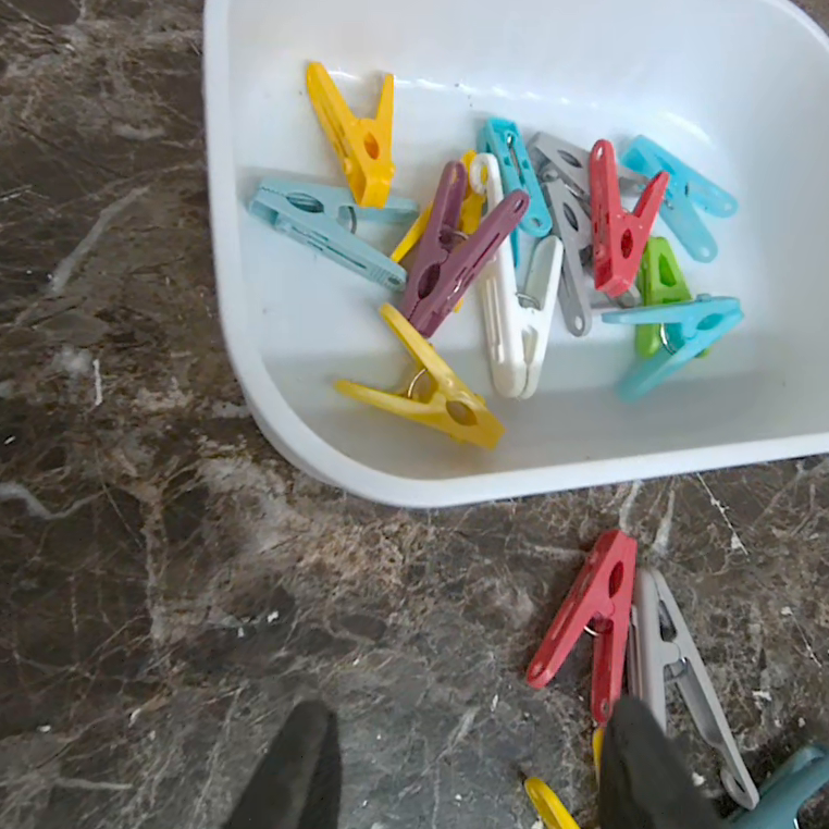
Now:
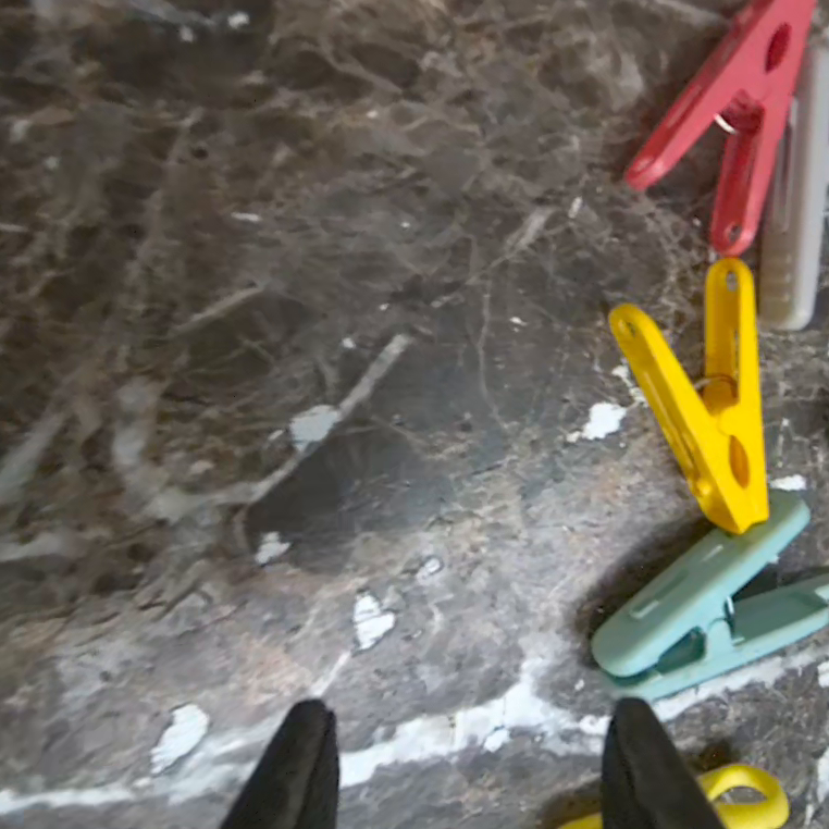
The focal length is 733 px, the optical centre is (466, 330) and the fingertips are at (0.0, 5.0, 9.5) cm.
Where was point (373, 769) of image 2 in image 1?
out of view
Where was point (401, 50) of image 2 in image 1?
[374, 615]
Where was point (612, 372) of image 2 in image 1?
[531, 828]
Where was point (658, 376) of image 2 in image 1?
out of view
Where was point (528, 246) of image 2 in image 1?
[463, 738]
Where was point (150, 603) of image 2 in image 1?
out of view
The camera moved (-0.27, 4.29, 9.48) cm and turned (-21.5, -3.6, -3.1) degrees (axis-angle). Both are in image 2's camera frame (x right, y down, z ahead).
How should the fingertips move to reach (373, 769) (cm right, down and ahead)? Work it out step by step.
In image 1: out of view, so can't triangulate
Depth: about 14.9 cm
Right of the camera: about -1.9 cm
Down from the camera: about 8.4 cm
Offset = (right, down, depth) - fingertips = (-1.9, 8.4, 14.9) - (0.0, 5.0, 9.5) = (-1.9, 3.4, 5.4) cm
Would the fingertips close on that exact spot? no
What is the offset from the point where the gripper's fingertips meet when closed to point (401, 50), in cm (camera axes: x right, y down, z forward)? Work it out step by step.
In image 1: (374, 615)
Lens distortion: small, but non-square pixels can throw off triangulation
Depth: about 14.1 cm
Right of the camera: about -1.2 cm
Down from the camera: about -5.0 cm
Offset = (right, down, depth) - fingertips = (-1.2, -5.0, 14.1) - (0.0, 5.0, 9.5) = (-1.2, -10.0, 4.6) cm
Would the fingertips close on that exact spot? no
